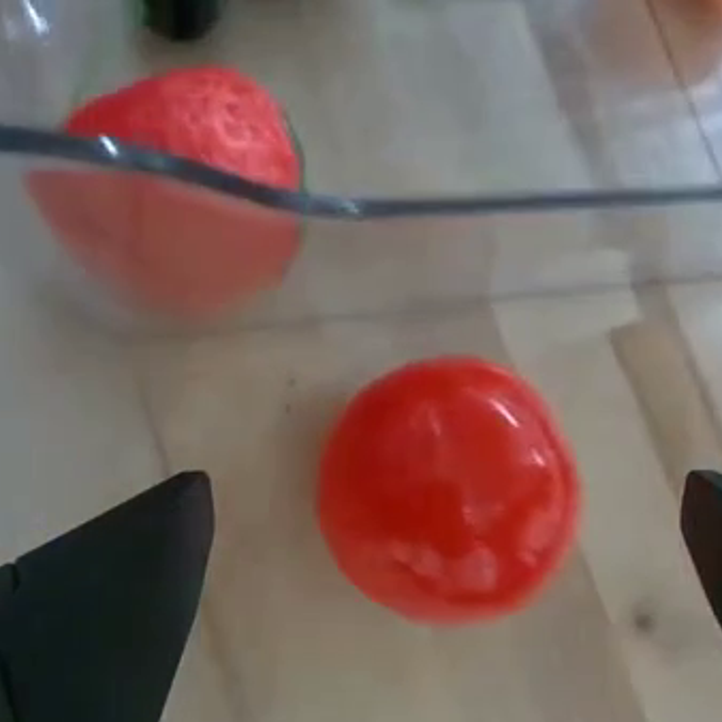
Query: vertical offset, wrist-cam image, gripper line to the small watermelon @ (184, 246)
I need it in millimeters.
Result: Up 34 mm
Query: How far do the arm's fingertips sit from the glossy red ball-shaped toy fruit @ (451, 488) (millimeters)?
Result: Approximately 21 mm
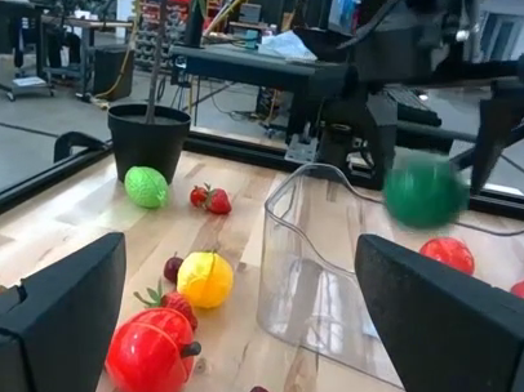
Query: vertical offset, wrist-cam image, gripper line to the yellow fruit @ (205, 271)
I need it in millimeters.
Result: Down 146 mm
Query: How far do the arm's fingertips sit from the tomato @ (443, 249) (millimeters)?
Result: Approximately 395 mm
